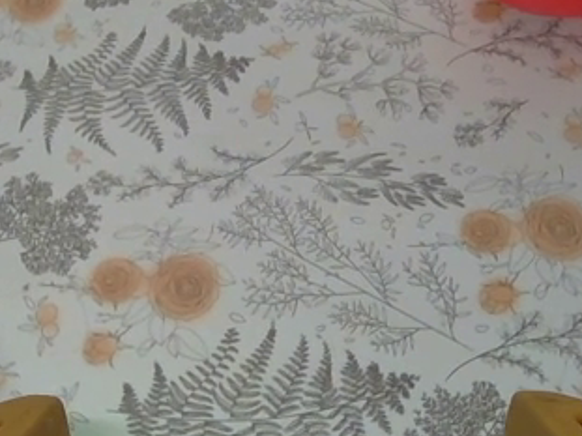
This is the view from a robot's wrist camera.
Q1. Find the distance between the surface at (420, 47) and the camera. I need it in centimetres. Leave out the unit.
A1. 48.4

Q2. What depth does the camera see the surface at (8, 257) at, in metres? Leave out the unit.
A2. 0.439

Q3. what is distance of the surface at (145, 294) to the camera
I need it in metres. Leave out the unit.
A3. 0.424

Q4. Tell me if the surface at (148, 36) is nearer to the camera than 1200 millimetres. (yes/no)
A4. yes

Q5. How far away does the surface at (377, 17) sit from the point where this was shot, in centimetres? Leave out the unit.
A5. 49.7

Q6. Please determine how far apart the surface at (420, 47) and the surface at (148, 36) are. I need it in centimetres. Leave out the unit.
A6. 18.6

